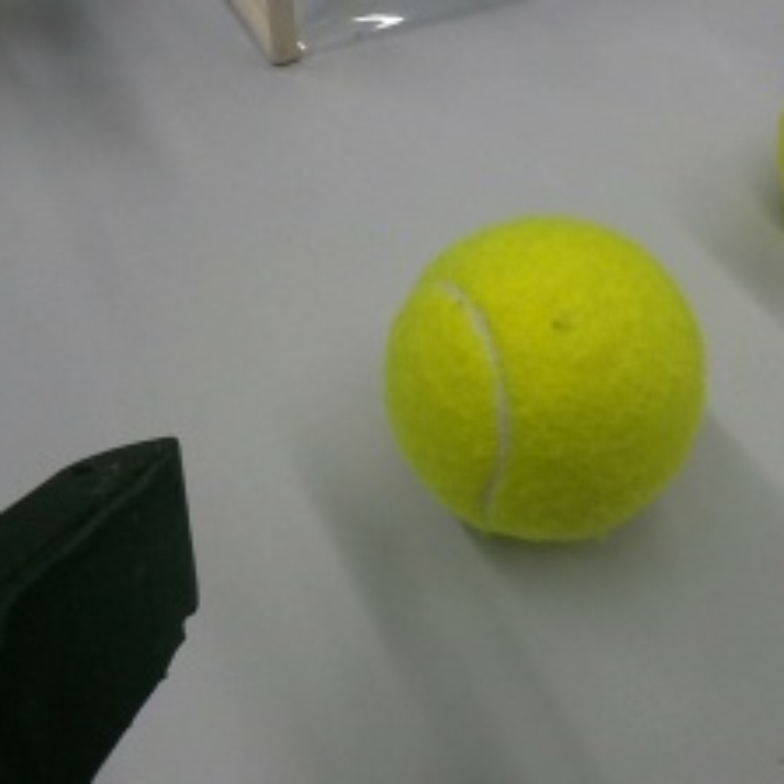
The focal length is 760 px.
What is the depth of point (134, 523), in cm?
7.5
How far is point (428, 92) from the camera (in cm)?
26.9
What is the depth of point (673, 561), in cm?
17.5
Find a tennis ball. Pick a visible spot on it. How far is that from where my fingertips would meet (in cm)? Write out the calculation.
Where the fingertips would meet: at (556, 463), depth: about 11.2 cm
Tennis ball: at (544, 344), depth: about 12.9 cm
Forward = object depth - fingertip depth = 12.9 - 11.2 = 1.7 cm
Right of the fingertips: about -0.1 cm
Down from the fingertips: about -1.9 cm
Distance = sqrt(forward^2 + right^2 + down^2) = sqrt(1.7^2 + (-0.1)^2 + (-1.9)^2) = 2.6 cm
